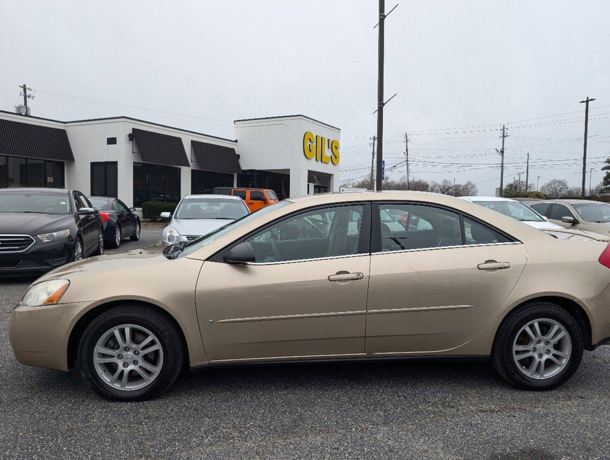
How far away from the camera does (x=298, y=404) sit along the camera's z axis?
3636 millimetres

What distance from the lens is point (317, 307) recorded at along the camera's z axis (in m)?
3.63

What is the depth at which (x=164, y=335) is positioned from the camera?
3597mm

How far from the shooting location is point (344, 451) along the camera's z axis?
117 inches

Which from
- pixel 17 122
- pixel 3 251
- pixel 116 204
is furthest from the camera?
pixel 17 122

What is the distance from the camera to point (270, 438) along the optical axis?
3133 millimetres

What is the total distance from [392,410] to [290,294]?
41.4 inches

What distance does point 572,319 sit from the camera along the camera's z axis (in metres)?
3.79

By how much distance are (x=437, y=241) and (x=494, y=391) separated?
1195 millimetres

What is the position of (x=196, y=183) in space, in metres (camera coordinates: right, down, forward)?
(-6.43, -2.75, 31.88)

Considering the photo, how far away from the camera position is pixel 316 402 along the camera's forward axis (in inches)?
145

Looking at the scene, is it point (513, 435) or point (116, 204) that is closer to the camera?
point (513, 435)

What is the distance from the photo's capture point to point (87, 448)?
3.03 meters

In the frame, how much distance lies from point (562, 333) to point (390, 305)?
1.32m

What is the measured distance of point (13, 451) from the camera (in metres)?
2.99

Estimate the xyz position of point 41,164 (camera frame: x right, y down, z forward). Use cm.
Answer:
(-1322, -328, 2715)

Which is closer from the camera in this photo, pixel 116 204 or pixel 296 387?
pixel 296 387

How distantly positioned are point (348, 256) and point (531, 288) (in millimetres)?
1349

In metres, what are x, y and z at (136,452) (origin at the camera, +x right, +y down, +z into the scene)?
(-0.95, 1.26, 2.99)

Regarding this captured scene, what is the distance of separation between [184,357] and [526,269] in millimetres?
2536

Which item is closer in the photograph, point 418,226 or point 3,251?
point 418,226

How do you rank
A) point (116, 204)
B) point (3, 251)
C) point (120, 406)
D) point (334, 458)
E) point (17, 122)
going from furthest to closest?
point (17, 122)
point (116, 204)
point (3, 251)
point (120, 406)
point (334, 458)

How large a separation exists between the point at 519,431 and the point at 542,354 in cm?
82
